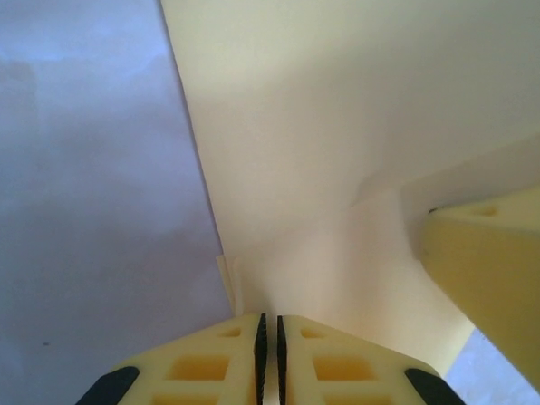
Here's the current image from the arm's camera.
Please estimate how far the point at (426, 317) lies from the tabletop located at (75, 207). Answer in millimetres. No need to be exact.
Close to 105 mm.
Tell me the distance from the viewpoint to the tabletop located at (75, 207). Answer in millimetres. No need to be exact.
It's about 76 mm away.
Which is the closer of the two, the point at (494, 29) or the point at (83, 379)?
The point at (83, 379), by the look of it.
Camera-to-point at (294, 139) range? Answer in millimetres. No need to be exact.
Depth: 90 mm.
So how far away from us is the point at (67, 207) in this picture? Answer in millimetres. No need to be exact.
76 mm.
